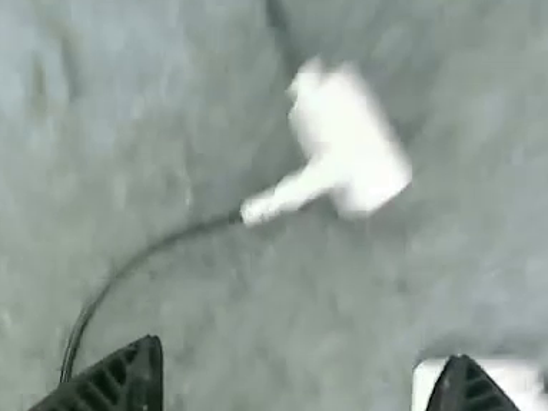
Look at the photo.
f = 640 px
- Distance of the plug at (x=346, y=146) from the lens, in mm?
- 252 mm
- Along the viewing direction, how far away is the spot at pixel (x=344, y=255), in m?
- 0.278 m
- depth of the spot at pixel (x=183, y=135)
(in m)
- 0.262 m
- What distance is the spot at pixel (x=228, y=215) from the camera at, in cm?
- 26.6 cm
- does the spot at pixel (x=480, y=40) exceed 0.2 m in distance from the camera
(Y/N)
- Y
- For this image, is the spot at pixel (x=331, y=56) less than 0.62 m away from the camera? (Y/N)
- Y
